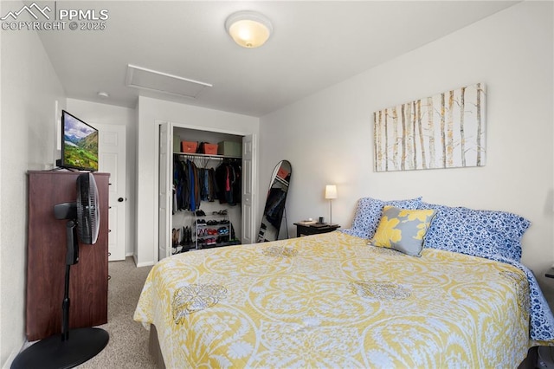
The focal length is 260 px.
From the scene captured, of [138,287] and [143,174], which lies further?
[143,174]

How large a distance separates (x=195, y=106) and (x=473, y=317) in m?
4.23

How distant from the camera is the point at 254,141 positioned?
4.55 metres

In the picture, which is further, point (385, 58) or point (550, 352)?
point (385, 58)

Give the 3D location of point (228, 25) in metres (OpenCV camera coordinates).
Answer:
(-0.38, -1.24, 2.05)

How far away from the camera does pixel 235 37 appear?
6.82 ft

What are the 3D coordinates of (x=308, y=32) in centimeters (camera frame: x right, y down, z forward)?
(27, -128, 220)

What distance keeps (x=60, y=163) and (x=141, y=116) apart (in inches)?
78.4

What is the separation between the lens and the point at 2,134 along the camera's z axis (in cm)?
153

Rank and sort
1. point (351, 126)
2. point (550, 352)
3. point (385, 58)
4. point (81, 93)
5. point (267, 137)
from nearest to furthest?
point (550, 352), point (385, 58), point (351, 126), point (81, 93), point (267, 137)

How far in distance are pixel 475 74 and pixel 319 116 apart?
5.90 feet

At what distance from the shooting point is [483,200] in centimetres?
203

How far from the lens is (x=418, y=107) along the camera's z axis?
2412 mm

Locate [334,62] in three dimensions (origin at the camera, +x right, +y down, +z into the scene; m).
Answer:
(0.60, -1.28, 2.75)

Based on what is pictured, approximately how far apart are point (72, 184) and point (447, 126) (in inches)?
122

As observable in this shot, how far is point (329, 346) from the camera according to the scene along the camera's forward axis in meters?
0.78

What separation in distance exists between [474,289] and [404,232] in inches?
29.7

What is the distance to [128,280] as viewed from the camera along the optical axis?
3205mm

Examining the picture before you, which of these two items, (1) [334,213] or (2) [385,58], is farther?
(1) [334,213]

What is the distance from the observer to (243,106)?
423 cm

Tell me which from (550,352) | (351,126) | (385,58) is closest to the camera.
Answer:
(550,352)

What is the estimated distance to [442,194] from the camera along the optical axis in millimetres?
2270

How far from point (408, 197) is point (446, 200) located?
339 mm
